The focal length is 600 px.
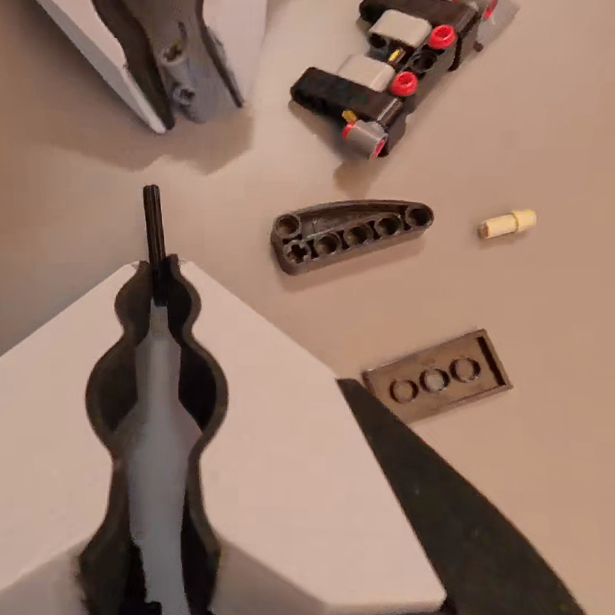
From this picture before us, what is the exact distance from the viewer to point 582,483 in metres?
0.16

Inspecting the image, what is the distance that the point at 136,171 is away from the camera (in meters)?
0.17

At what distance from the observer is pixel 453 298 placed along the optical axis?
0.17 metres

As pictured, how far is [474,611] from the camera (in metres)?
0.07

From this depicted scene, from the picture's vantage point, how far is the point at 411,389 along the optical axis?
6.40 inches

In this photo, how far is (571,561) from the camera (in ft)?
0.53
